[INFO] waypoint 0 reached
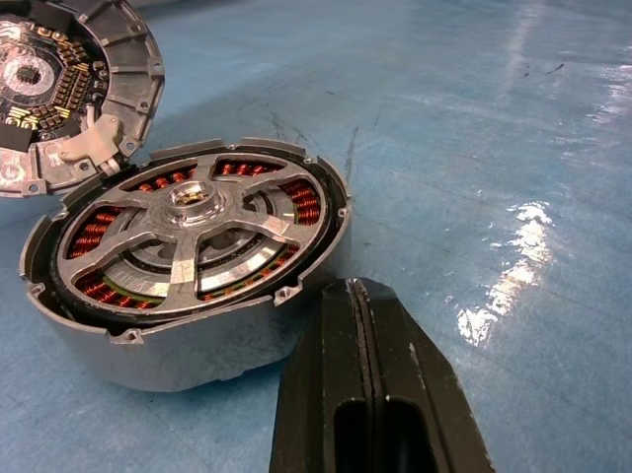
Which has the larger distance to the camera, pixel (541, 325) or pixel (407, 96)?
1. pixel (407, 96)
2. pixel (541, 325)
1
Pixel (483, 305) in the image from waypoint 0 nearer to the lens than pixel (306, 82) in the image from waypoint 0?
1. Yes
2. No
1
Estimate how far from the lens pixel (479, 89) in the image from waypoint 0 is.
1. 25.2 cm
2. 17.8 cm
1
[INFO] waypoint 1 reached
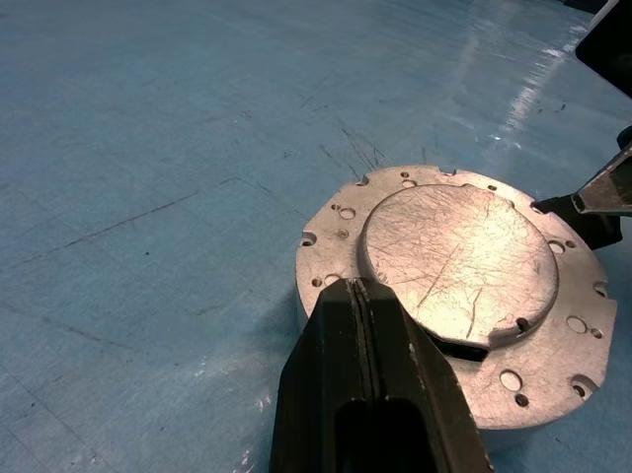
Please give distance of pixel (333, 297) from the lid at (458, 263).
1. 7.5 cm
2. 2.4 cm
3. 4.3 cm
3
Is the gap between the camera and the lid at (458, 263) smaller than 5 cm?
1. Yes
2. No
2
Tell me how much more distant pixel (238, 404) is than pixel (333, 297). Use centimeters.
2.7 cm.
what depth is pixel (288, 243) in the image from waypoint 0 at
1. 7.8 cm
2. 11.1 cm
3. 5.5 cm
2
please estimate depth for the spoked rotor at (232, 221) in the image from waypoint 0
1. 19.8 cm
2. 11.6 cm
2
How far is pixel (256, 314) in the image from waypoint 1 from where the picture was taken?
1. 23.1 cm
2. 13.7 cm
2
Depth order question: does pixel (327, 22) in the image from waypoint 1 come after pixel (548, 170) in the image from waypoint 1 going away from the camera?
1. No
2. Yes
2
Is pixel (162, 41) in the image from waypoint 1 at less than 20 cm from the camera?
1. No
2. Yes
1
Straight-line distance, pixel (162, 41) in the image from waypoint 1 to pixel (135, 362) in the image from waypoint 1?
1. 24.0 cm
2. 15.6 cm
1
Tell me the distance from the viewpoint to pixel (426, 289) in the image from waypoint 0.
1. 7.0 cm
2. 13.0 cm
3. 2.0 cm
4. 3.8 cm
2
